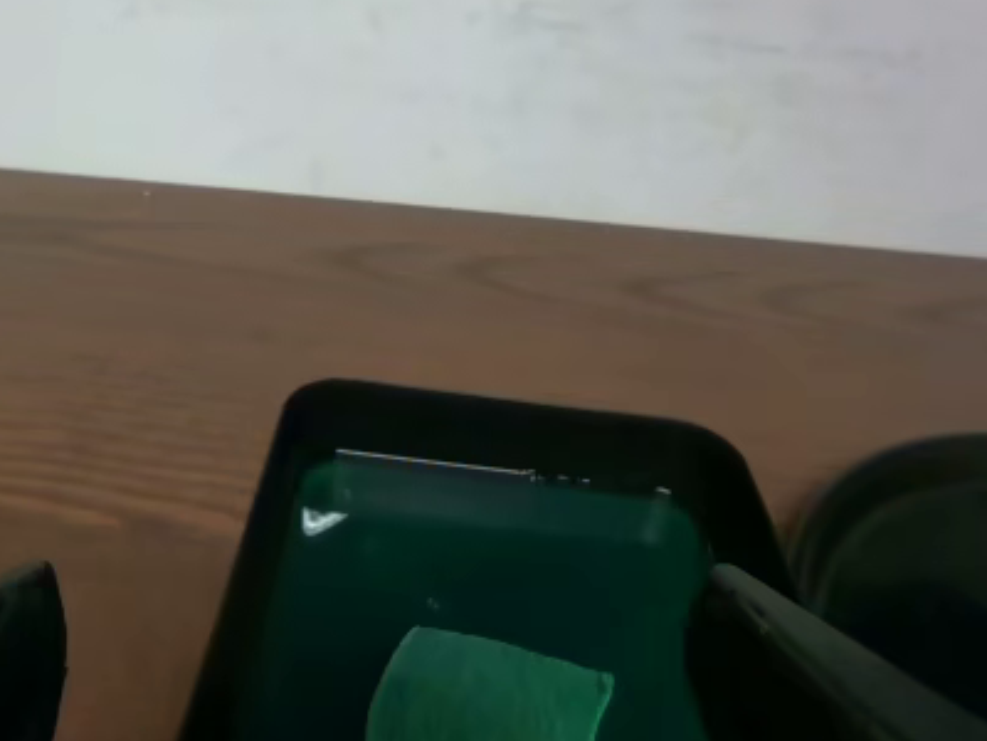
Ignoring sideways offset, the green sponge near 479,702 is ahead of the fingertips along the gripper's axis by 90 mm.
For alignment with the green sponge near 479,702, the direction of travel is right.
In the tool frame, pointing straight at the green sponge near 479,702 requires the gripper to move down.
